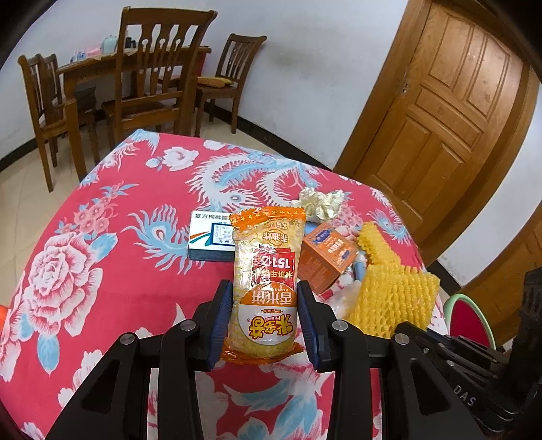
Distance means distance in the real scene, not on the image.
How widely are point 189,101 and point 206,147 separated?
994mm

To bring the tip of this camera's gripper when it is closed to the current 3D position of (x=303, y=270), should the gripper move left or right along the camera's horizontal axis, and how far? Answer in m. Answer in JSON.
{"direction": "right", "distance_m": 0.036}

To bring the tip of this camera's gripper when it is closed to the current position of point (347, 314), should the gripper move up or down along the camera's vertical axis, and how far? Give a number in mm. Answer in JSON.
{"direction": "down", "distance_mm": 35}

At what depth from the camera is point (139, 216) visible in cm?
20.4

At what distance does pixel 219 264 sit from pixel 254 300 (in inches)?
3.82

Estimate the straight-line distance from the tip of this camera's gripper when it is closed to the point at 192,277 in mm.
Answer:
82

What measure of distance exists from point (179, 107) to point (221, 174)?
0.857 metres

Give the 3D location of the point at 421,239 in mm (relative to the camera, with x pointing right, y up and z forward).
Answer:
(1201, -58, 1299)

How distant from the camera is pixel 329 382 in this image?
142mm

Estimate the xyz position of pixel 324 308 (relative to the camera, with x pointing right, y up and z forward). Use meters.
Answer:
(0.027, -0.036, 0.092)

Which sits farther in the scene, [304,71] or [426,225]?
[426,225]

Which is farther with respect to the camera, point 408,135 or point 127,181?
point 408,135

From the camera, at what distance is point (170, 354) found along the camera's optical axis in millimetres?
58

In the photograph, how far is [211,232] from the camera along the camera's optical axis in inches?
7.65

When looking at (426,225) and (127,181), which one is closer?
(127,181)

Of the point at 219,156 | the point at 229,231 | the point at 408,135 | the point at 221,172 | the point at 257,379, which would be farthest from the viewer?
the point at 408,135

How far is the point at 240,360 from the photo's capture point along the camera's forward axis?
0.104 meters

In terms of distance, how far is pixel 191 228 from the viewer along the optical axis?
7.49 inches

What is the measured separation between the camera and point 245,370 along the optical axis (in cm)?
13.6

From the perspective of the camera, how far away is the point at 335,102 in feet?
3.733

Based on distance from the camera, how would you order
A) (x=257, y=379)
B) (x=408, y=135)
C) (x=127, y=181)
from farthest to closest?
(x=408, y=135), (x=127, y=181), (x=257, y=379)

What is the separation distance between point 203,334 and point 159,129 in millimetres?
1493

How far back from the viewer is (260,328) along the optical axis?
0.341 feet

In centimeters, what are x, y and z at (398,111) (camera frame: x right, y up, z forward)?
(92.7, 84.8, 107.3)

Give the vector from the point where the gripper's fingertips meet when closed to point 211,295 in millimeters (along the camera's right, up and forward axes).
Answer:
(-47, -21, 42)

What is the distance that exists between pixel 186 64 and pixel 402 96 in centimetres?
136.6

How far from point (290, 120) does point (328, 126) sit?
315 mm
